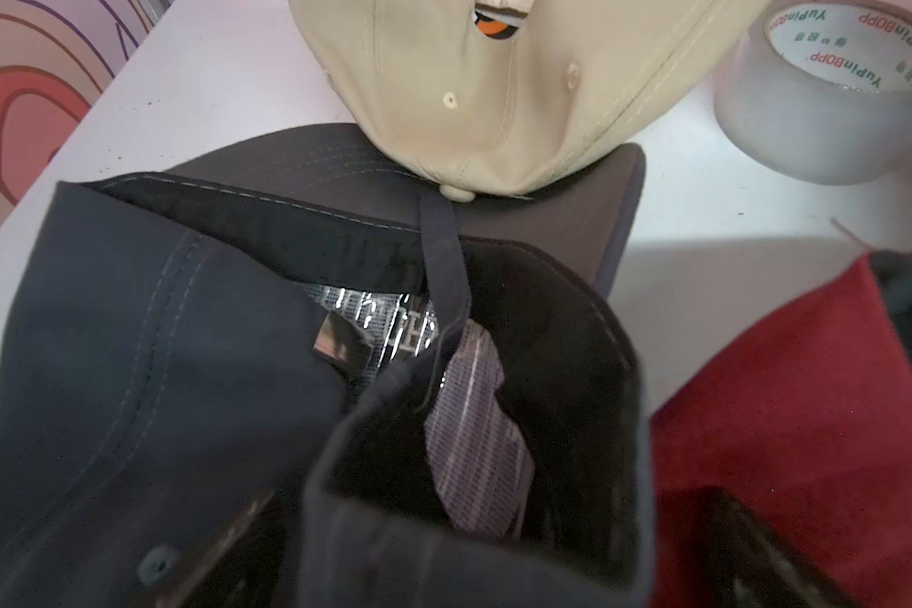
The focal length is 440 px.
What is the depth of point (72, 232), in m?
0.127
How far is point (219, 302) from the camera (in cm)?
13.9
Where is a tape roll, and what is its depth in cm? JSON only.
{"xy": [802, 123], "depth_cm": 21.4}
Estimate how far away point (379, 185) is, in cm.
18.6
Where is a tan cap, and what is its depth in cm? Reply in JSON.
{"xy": [494, 115], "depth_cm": 21.5}
